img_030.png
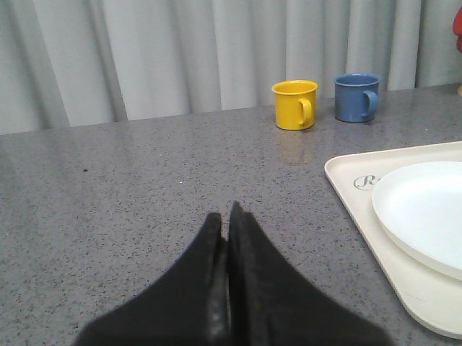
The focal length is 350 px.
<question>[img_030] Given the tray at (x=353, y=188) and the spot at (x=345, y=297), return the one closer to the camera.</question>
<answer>Looking at the tray at (x=353, y=188) and the spot at (x=345, y=297), the camera sits closer to the spot at (x=345, y=297).</answer>
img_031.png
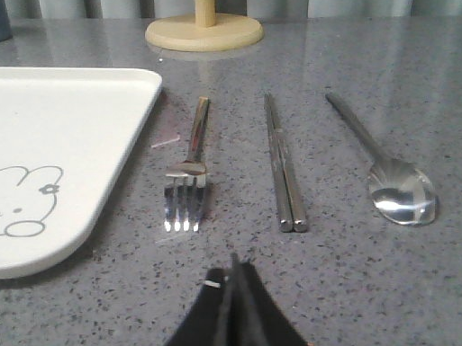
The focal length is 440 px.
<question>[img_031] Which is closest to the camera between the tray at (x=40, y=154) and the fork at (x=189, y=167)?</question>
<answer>From the camera's viewpoint, the closer of the tray at (x=40, y=154) and the fork at (x=189, y=167) is the fork.</answer>
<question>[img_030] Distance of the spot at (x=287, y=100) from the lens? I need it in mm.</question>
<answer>The camera sees the spot at (x=287, y=100) at a depth of 594 mm.</answer>
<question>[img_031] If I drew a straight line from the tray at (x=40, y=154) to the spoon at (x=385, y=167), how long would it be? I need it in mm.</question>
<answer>Straight-line distance, the tray at (x=40, y=154) to the spoon at (x=385, y=167): 225 mm.</answer>
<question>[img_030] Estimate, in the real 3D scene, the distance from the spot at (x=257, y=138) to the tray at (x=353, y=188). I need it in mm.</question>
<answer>The straight-line distance between the spot at (x=257, y=138) and the tray at (x=353, y=188) is 211 mm.</answer>
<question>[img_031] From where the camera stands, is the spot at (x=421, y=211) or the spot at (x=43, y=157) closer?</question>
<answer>For the spot at (x=421, y=211) versus the spot at (x=43, y=157), closer to the camera is the spot at (x=421, y=211).</answer>
